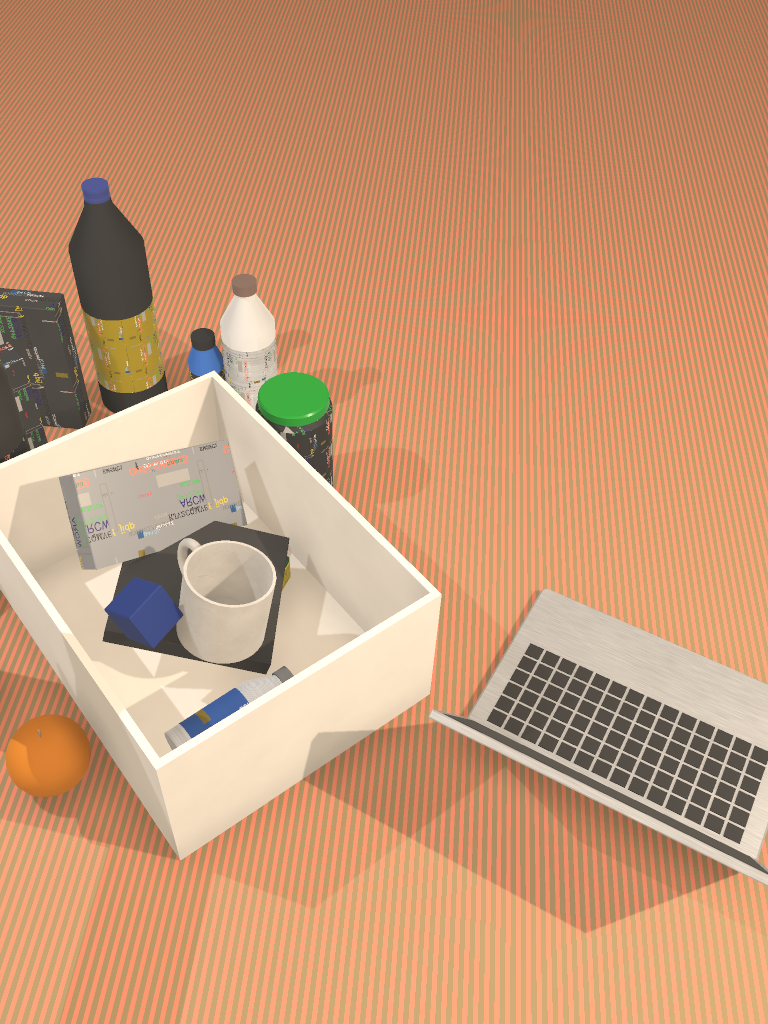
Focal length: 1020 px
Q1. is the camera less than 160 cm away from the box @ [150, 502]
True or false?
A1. true

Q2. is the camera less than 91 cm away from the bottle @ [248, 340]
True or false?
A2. false

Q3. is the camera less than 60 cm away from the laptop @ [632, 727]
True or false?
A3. false

